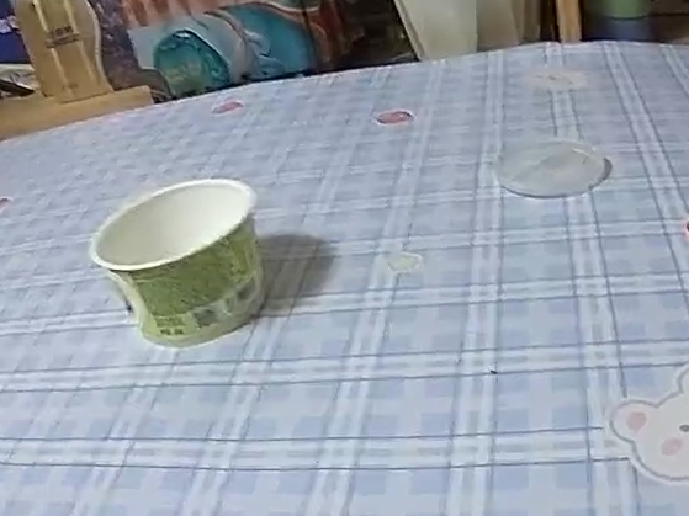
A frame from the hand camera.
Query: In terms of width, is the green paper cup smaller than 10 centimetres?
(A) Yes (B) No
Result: (A)
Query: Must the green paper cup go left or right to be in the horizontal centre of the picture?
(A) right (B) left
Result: (A)
